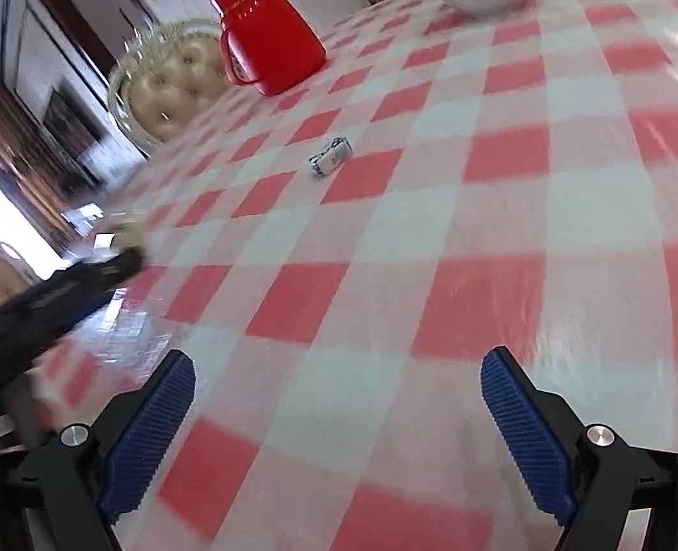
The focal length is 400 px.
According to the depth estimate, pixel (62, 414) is 11.6 inches from the camera.
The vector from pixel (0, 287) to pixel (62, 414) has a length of 40.5 inches.
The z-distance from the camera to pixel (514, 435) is 3.6 inches.
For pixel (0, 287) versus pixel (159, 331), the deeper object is pixel (0, 287).
